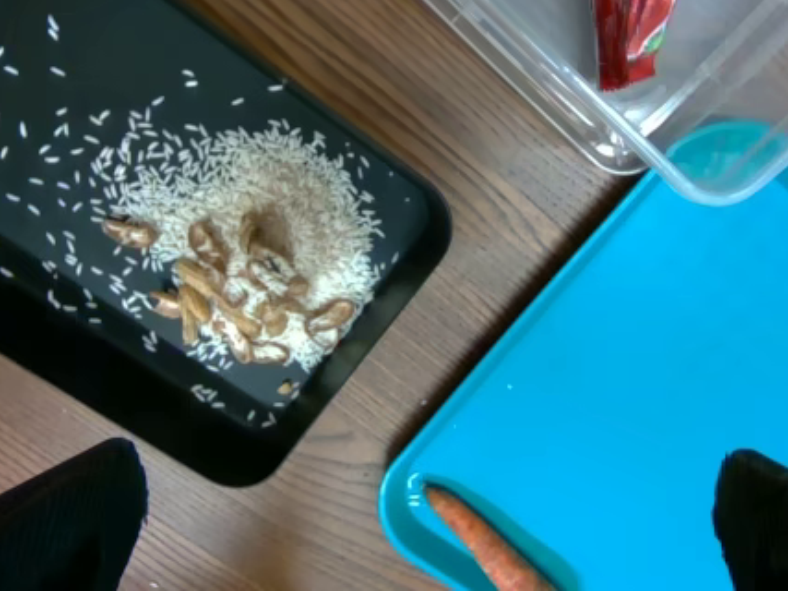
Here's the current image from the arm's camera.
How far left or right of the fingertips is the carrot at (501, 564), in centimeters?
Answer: 4.0 to the right
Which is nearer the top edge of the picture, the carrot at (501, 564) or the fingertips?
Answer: the fingertips
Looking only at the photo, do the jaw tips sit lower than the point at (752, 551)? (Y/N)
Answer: N
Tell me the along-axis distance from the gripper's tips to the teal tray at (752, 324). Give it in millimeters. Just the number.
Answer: 205
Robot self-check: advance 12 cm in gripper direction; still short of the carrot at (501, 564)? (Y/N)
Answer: Y
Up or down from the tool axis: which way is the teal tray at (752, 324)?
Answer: down
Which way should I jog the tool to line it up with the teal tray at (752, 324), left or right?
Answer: right
